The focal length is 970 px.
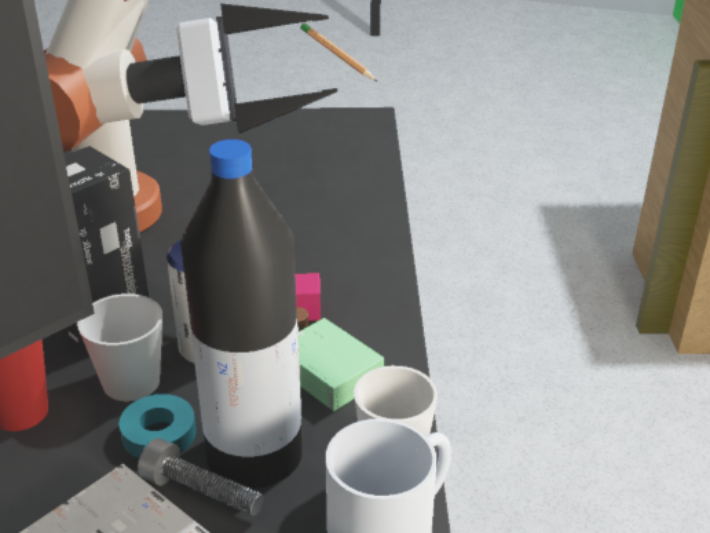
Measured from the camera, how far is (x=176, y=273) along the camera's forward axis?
0.93 metres

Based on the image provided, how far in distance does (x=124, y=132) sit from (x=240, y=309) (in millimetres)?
488

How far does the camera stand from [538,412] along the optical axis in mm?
1945

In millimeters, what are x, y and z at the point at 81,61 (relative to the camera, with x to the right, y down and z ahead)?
(-278, -208, 992)

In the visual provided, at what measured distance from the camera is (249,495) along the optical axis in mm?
810

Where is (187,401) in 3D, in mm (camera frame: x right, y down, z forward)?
(-163, 132, 945)

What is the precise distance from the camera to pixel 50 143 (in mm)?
746

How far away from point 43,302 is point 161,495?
0.620 feet

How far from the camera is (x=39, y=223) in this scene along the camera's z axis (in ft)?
2.52

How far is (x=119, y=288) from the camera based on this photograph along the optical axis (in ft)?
3.25

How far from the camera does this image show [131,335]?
3.188ft

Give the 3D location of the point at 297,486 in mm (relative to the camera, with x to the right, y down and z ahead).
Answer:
(-51, 195, 854)

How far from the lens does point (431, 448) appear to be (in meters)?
0.75

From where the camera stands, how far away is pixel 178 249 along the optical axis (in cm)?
94.5
